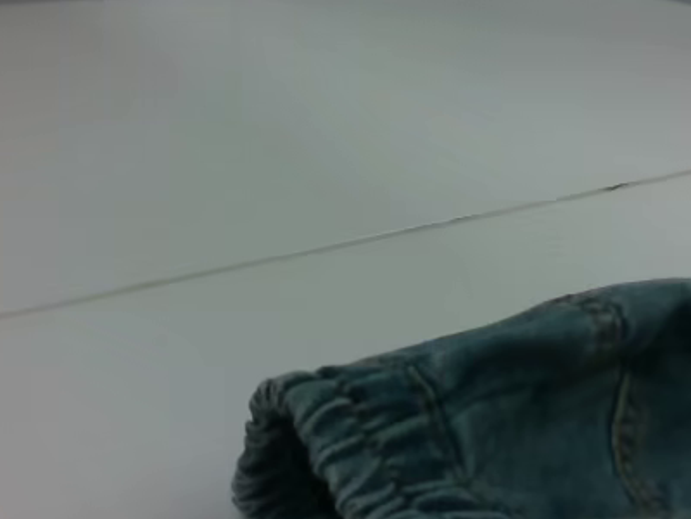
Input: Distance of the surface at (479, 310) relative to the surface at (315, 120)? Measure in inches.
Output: 10.2 inches.
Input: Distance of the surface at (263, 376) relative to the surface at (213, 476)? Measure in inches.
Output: 2.5 inches.
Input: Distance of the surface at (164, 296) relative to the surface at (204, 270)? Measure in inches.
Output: 1.2 inches.
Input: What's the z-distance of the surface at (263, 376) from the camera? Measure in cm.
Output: 38.0 centimetres.
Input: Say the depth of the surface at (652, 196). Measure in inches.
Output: 23.0 inches.
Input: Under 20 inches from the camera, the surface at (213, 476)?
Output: Yes.
